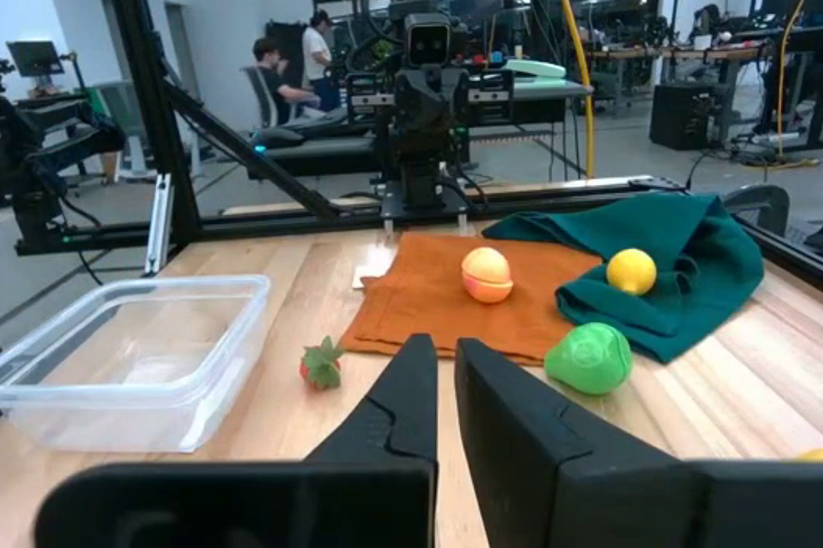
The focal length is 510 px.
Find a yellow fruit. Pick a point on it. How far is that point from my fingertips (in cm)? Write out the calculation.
Where the fingertips would meet: at (436, 359), depth ≈ 10.9 cm
Yellow fruit: at (628, 268), depth ≈ 48.0 cm
Ahead = object depth − fingertip depth = 48.0 − 10.9 = 37.1 cm
Right of the fingertips ≈ 22.0 cm
Down from the fingertips ≈ -2.3 cm
Distance = √(ahead² + right² + down²) = √(37.1² + 22.0² + (-2.3)²) = 43.2 cm
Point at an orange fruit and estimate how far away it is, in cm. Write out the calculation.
Position in the image: (485, 276)
Edge pixels: (487, 246), (487, 302)
Size in the image = 302 − 246 = 56 px
Physical size ≈ 5.6 cm
Distance from the camera = focal length × physical size ÷ size in the image = 510 × 5.6 ÷ 56 = 51.0 cm
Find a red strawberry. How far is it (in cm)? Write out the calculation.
Position in the image: (321, 361)
Edge pixels: (319, 388), (322, 342)
Size in the image = √((322 − 319)² + (388 − 342)²) = 46 px
Physical size ≈ 3.6 cm
Distance from the camera = focal length × physical size ÷ size in the image = 510 × 3.6 ÷ 46 = 39.9 cm
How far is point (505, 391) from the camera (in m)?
0.078
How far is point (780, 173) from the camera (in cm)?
366.1
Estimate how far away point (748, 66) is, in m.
4.550
